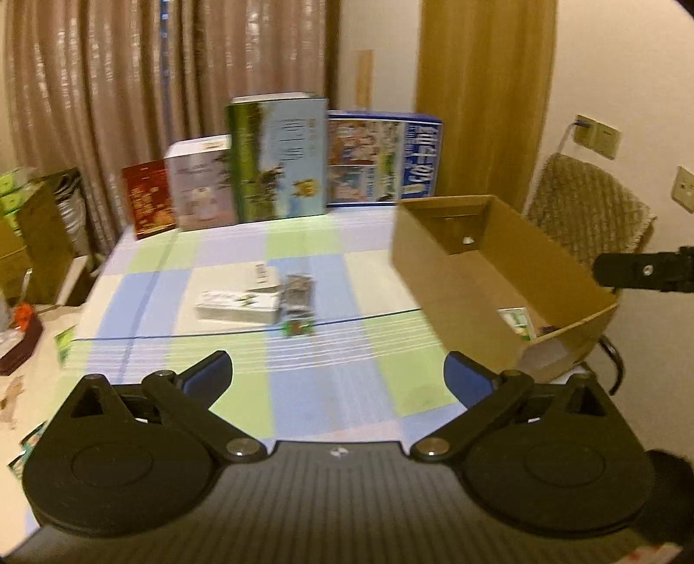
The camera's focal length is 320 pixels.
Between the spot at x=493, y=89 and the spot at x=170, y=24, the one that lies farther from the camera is the spot at x=170, y=24.
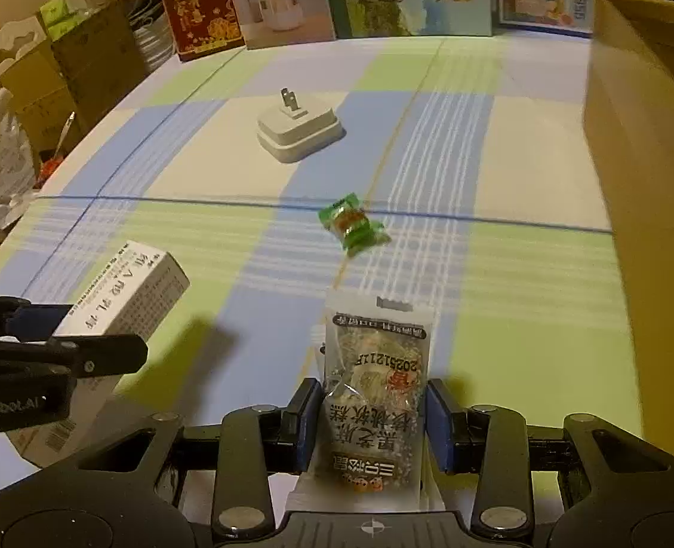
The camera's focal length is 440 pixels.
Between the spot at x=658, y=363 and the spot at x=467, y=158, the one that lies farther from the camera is the spot at x=467, y=158.
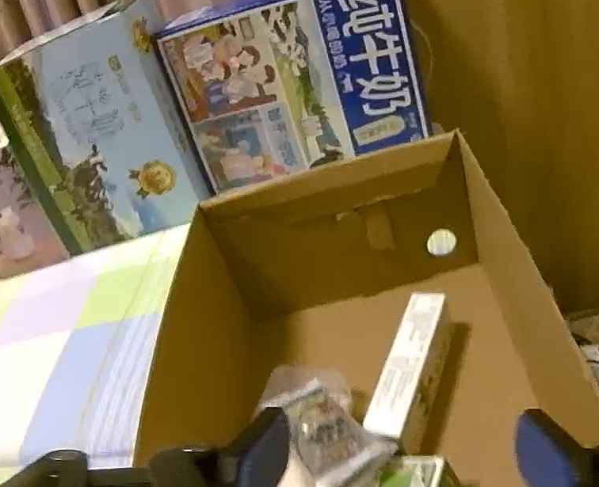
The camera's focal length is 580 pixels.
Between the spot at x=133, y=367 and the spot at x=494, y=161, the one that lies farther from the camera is the spot at x=494, y=161.
